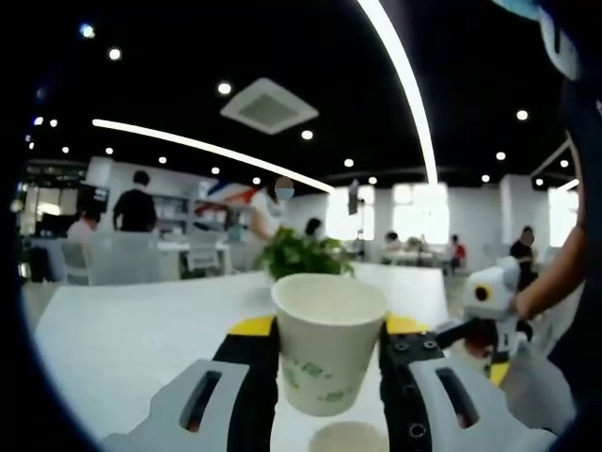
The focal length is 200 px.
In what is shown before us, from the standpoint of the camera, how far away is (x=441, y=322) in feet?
1.801

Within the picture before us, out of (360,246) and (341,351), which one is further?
(360,246)

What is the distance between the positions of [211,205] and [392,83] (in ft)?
16.522

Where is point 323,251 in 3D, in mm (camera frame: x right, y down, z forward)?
(7, 76, 747)

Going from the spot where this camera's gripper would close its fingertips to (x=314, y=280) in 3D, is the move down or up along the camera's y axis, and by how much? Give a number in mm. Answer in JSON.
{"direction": "up", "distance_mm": 22}

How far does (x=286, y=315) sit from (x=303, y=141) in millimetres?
4265

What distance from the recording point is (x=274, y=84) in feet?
5.163

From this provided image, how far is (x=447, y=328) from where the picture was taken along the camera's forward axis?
22.9 cm

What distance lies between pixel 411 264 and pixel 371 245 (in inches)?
96.68

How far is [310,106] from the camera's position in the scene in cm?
201.4

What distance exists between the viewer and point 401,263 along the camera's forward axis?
333.8 centimetres

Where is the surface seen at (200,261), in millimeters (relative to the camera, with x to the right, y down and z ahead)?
(-1708, 421, 2452)

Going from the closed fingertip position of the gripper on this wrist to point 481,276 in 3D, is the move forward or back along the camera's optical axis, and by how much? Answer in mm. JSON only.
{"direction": "forward", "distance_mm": 80}

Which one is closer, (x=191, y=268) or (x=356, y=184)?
(x=356, y=184)

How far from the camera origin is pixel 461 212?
4.292 meters

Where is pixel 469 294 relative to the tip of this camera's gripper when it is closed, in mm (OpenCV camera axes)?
(209, 37, 88)

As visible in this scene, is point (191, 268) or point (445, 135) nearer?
point (191, 268)

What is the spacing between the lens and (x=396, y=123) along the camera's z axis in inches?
113.89

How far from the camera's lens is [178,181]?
407.5 centimetres

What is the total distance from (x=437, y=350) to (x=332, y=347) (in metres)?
0.045

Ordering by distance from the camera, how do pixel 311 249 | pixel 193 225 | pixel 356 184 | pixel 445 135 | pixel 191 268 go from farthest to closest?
pixel 193 225
pixel 445 135
pixel 191 268
pixel 356 184
pixel 311 249

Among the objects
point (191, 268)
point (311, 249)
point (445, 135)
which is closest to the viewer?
point (311, 249)

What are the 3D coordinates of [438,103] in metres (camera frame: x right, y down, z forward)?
(1.685, -1.840, 2.065)

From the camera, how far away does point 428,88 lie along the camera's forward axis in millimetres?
1827

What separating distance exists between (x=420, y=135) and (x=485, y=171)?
2.867m

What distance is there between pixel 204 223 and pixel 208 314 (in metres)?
4.919

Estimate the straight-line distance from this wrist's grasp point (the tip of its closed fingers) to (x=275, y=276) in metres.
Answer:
0.676
